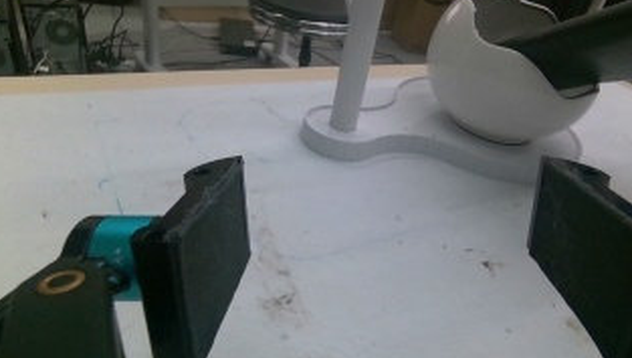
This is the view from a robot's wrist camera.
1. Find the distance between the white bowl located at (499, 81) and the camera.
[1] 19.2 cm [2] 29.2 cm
[2] 29.2 cm
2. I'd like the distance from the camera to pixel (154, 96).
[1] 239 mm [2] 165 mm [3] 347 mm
[3] 347 mm
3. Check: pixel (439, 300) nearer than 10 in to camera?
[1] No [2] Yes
[2] Yes
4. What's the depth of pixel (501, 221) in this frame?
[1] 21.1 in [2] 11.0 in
[2] 11.0 in
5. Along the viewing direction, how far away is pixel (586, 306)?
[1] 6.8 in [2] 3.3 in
[2] 3.3 in
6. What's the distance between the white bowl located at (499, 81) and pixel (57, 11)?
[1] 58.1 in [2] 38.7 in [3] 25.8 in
[1] 58.1 in
